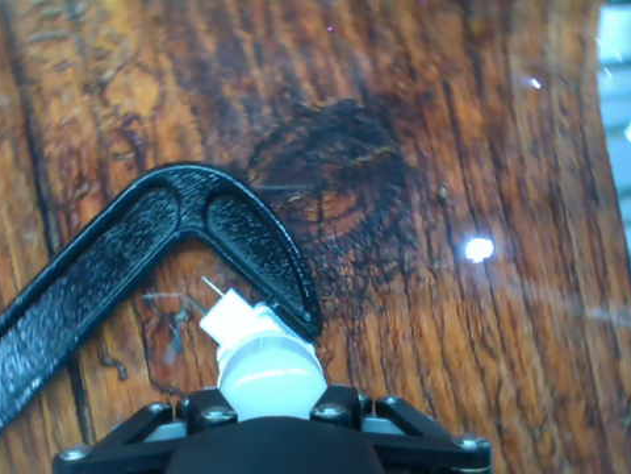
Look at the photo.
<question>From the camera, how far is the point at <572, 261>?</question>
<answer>379 millimeters</answer>
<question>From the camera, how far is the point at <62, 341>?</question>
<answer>335 millimeters</answer>
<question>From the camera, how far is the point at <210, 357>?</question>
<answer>356 millimeters</answer>
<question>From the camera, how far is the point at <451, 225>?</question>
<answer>369 millimeters</answer>
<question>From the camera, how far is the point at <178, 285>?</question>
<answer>351 millimeters</answer>
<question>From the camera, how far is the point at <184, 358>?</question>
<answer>354 millimeters</answer>
